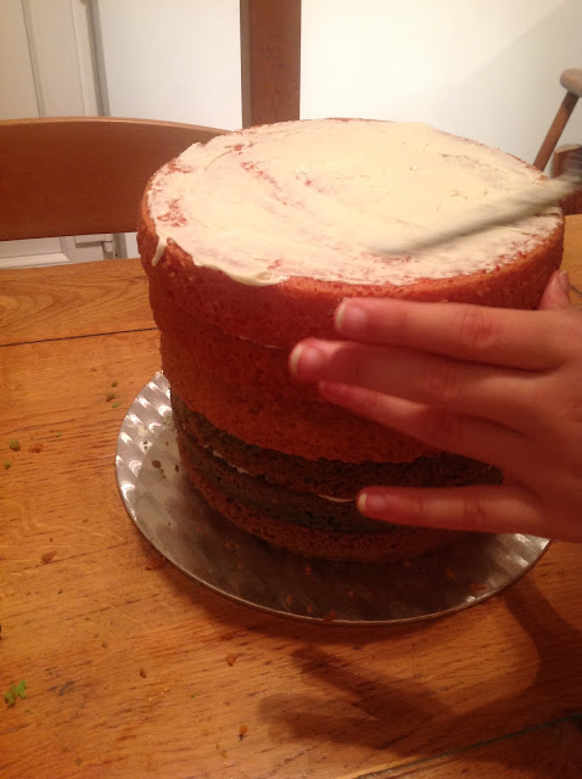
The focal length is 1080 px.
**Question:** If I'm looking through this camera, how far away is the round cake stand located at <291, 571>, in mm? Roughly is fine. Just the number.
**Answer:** 627

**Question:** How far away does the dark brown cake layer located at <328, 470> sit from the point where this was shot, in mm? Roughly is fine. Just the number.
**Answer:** 581

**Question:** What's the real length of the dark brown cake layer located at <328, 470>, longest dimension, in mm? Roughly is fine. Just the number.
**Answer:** 177

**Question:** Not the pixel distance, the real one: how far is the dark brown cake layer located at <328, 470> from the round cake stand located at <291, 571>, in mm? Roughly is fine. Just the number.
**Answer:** 80

